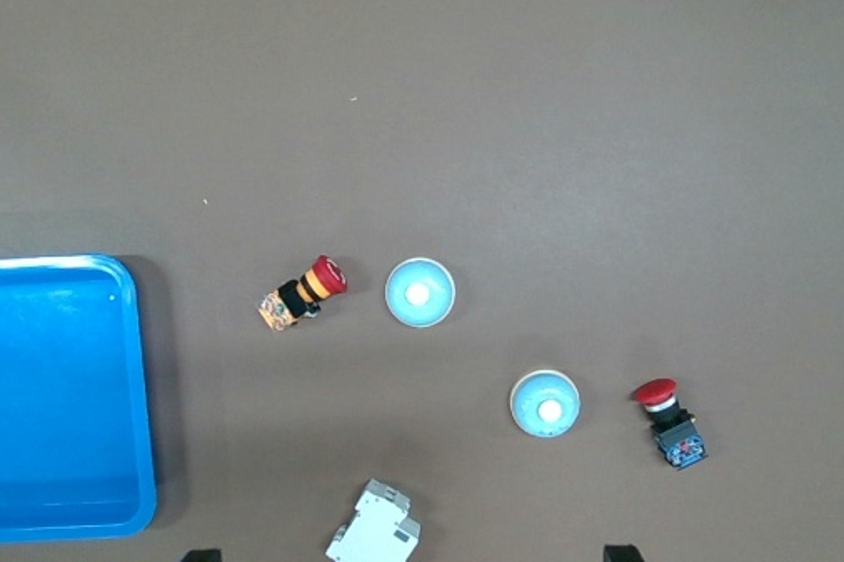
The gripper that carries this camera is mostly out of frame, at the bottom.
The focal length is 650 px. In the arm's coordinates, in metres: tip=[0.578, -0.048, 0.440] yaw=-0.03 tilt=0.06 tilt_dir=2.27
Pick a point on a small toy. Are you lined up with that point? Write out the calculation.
Small toy: at (294, 301)
Where the gripper would land: (458, 353)
Gap right in the picture ≈ -0.145 m
Gap up in the picture ≈ 0.052 m
Picture right, in the arm's axes = (cos(yaw), sin(yaw)) = (cos(-0.03), sin(-0.03)) = (1.000, -0.030)
Picture up, in the arm's axes = (-sin(yaw), cos(yaw)) = (0.030, 1.000)
Move = gap right × picture right + gap up × picture up = -0.145 × (1.000, -0.030) + 0.052 × (0.030, 1.000) = (-0.143, 0.056) m
Goal = tip + move = (0.578, -0.048) + (-0.143, 0.056) = (0.435, 0.008) m
Length of the move = √((-0.143)² + 0.056²) = 0.154 m
Lined up (within 0.02 m)? 0.154 ≥ 0.02, so no
